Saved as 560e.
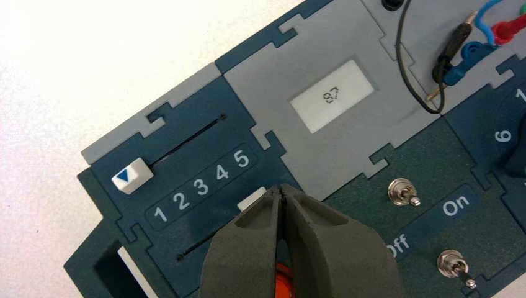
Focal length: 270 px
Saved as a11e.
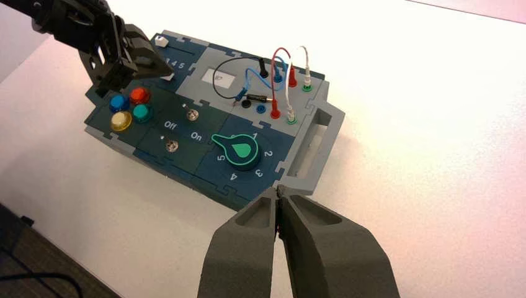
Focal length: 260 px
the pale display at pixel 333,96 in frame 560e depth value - 16.8 centimeters
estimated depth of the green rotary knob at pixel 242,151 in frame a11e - 32.3 centimeters
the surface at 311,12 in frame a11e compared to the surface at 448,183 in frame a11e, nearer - the surface at 448,183 in frame a11e
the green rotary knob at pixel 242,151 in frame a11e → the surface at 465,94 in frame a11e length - 36.6 centimeters
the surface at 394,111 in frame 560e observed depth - 16.8 centimeters
